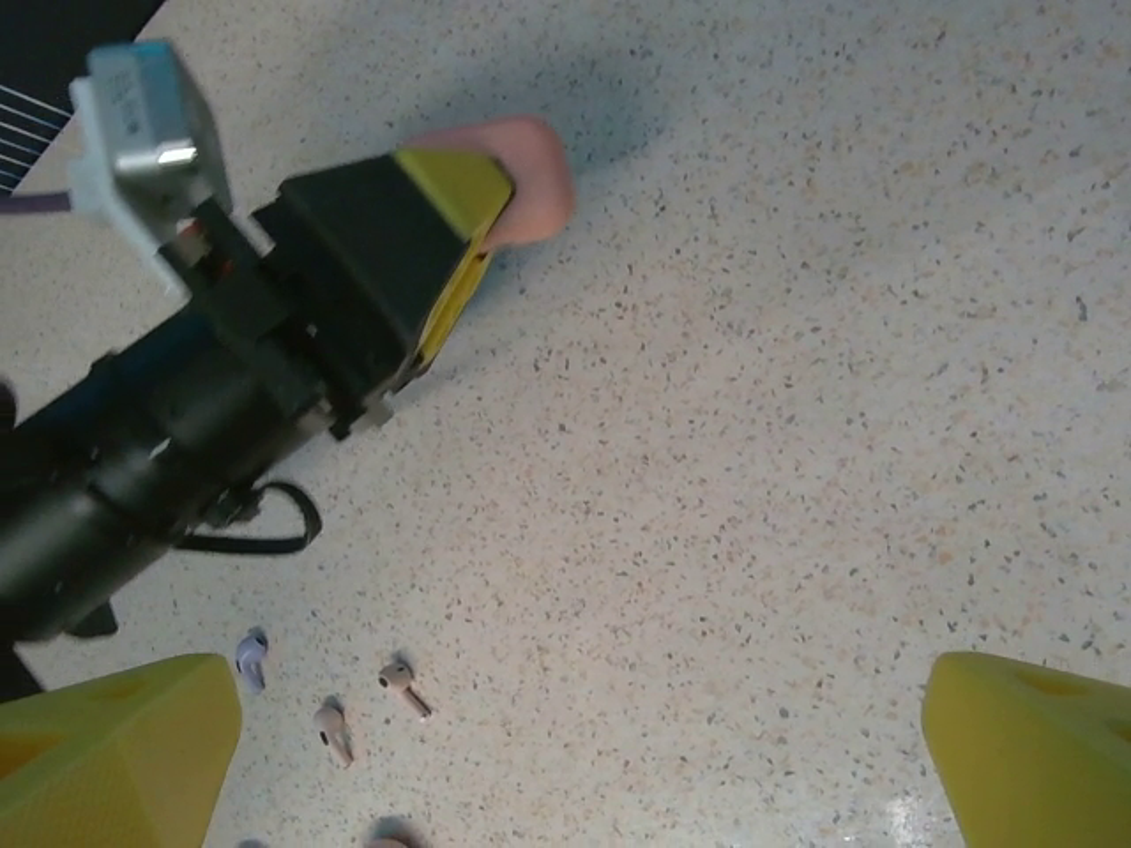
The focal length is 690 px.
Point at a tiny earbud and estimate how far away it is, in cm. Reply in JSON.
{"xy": [327, 719], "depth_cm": 36.4}
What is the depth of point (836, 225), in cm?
25.3
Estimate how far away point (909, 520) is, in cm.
23.7
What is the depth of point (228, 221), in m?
0.188
